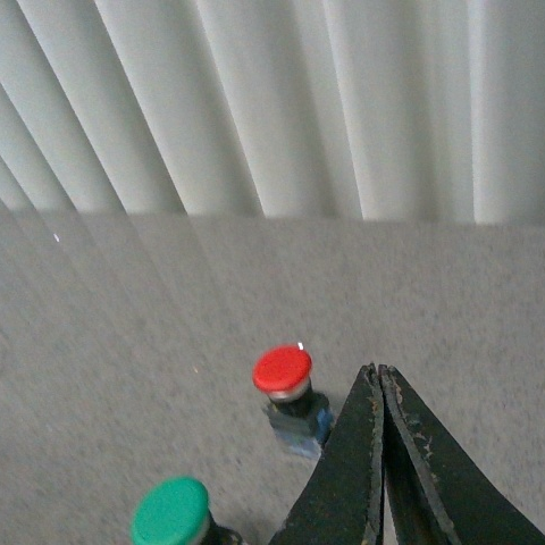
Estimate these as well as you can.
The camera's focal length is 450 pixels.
Trimming one side off the image so that the green button at (172, 513) is cut out, which side goes, the right or left?
Answer: left
Reading the objects left to right like words in a sentence, does the red button at (283, 368) come after or before the green button at (172, 513)?
Answer: after
